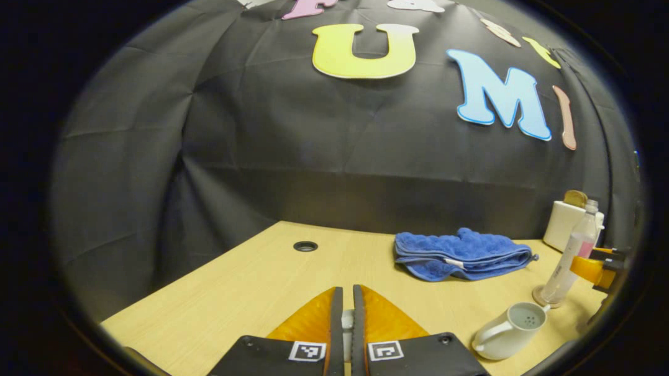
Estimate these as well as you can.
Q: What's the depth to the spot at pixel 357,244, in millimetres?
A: 482 millimetres
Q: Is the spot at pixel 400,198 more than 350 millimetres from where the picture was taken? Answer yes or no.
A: yes
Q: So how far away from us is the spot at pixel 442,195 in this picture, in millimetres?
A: 479 millimetres
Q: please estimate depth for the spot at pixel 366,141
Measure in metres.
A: 0.52 metres
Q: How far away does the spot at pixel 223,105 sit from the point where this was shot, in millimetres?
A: 539 millimetres
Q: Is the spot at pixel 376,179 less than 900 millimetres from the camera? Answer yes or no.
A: yes
